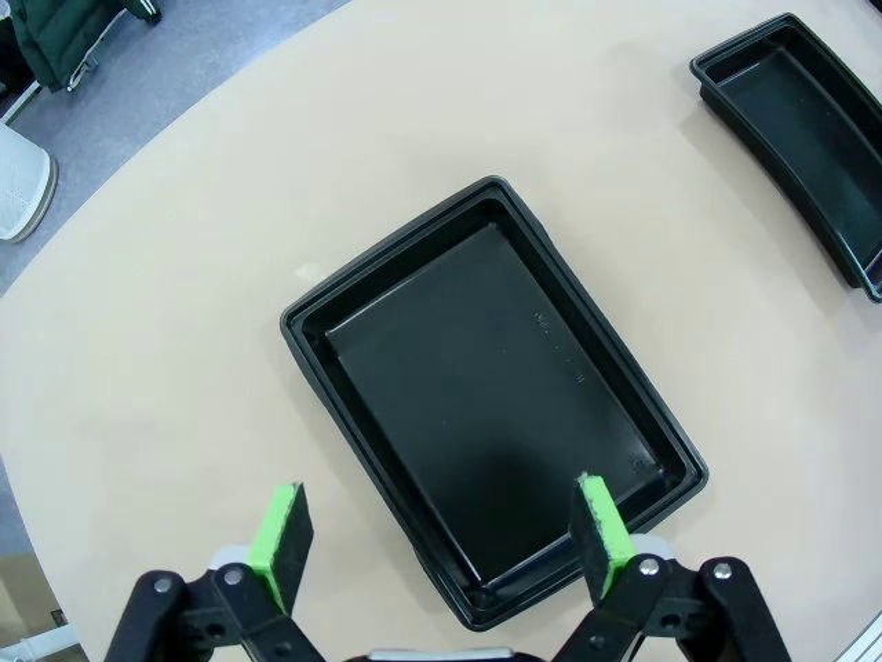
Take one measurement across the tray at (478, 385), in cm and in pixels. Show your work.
Physical size ≈ 13.3 cm
Opposite edges: (374, 481), (607, 321)
Apparent size = √((607 − 374)² + (481 − 321)²) = 283 px
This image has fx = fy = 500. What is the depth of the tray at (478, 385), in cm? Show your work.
Distance from the camera = focal length × physical size / apparent size = 500 × 13.3 / 283 = 23.5 cm
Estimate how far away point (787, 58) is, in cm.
27.0
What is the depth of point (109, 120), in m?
1.37
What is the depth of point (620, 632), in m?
0.07
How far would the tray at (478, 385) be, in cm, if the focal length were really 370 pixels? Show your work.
Distance from the camera = focal length × physical size / apparent size = 370 × 13.3 / 283 = 17.4 cm
